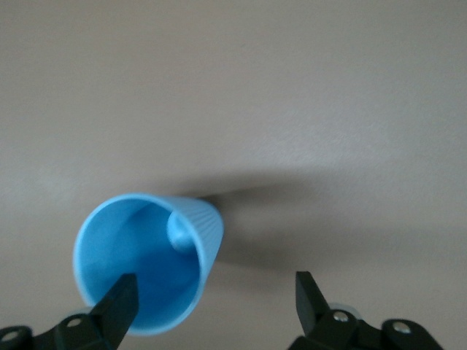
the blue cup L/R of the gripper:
left
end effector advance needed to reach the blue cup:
10 cm
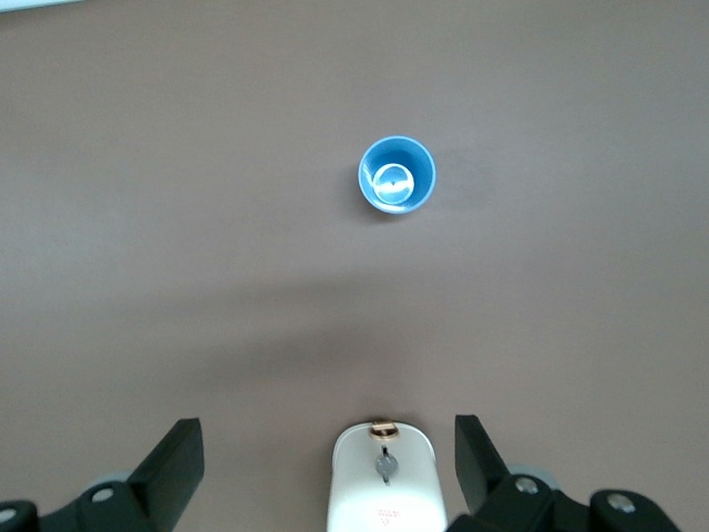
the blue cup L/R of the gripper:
right
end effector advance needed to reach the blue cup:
40 cm
